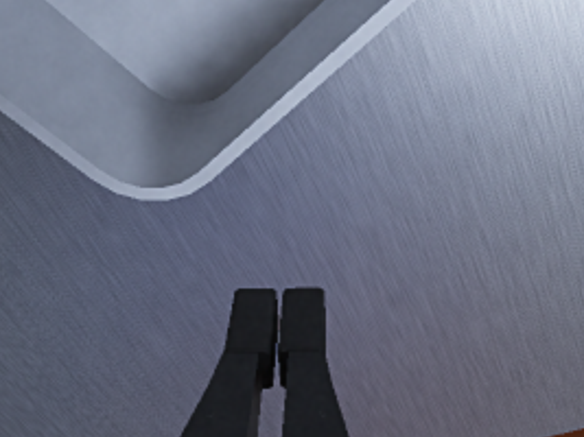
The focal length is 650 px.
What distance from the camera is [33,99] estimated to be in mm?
255

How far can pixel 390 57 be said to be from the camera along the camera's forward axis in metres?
0.308

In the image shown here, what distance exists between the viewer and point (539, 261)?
374 millimetres

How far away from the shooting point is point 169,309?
41.1cm

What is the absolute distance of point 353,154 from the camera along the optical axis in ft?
1.116

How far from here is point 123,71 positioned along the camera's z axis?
1.032ft

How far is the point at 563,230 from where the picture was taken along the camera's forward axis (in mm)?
360
